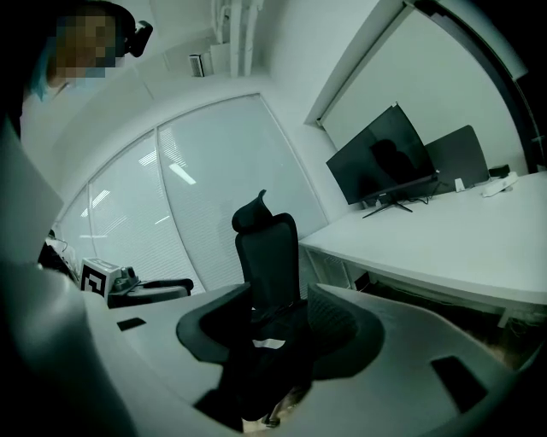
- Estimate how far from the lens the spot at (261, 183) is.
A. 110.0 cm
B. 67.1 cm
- A. 110.0 cm
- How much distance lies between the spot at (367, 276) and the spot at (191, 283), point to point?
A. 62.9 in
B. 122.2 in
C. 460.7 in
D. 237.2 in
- A. 62.9 in
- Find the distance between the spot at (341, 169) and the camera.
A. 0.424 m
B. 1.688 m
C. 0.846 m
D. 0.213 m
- C. 0.846 m
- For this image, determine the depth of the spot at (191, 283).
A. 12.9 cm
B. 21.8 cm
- B. 21.8 cm
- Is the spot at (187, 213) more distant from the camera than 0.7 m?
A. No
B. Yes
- B. Yes
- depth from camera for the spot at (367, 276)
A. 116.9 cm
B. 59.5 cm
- A. 116.9 cm
